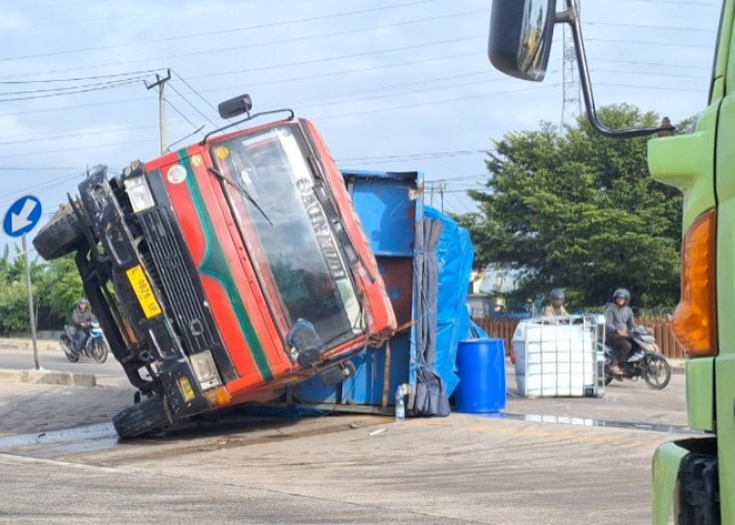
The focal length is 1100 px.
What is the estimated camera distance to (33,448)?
10.2 metres

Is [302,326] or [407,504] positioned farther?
[302,326]

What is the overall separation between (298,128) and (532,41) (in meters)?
6.56

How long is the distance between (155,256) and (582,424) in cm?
462

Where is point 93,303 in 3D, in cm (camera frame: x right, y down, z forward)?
(-253, 38, 1015)

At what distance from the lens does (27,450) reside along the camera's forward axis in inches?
395

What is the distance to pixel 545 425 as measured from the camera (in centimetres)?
1077

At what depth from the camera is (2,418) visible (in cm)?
1253

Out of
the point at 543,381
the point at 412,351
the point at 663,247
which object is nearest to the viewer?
the point at 412,351

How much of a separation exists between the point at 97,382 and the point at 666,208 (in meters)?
21.5

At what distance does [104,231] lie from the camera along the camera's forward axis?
31.1 ft

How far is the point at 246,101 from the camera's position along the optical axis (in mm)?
9477

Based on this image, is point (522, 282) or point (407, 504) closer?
point (407, 504)

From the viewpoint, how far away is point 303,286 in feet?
31.1

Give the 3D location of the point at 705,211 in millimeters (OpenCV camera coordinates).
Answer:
(812, -123, 2645)

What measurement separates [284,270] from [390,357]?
2286 millimetres

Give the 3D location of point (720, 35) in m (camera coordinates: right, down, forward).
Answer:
(0.93, -0.60, 2.88)

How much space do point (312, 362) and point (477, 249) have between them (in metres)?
28.6

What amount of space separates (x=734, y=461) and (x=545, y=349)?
11.9m

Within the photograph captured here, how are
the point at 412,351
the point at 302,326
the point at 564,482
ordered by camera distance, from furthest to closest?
1. the point at 412,351
2. the point at 302,326
3. the point at 564,482

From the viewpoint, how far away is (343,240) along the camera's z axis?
9.51 metres

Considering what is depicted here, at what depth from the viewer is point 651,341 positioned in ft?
54.0

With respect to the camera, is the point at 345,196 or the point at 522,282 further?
the point at 522,282
